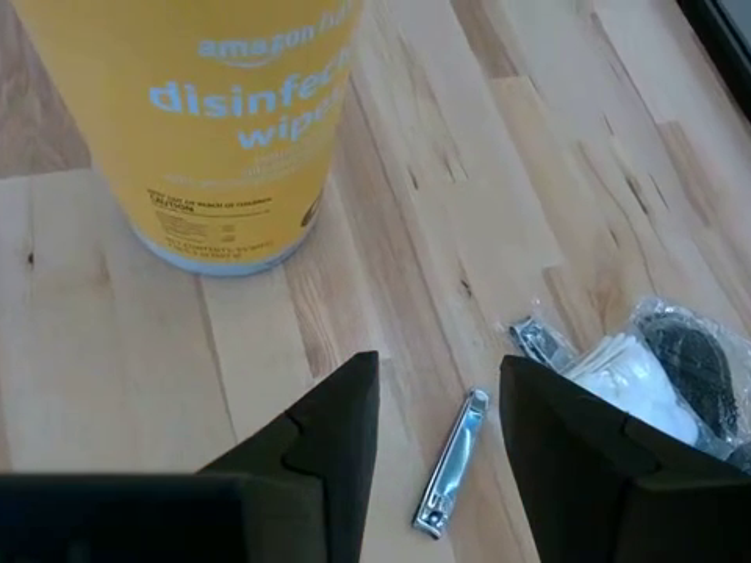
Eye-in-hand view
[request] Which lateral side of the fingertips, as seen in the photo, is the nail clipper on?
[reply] right
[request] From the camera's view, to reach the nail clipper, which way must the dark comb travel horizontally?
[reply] left
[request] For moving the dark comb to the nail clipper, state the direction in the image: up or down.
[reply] down
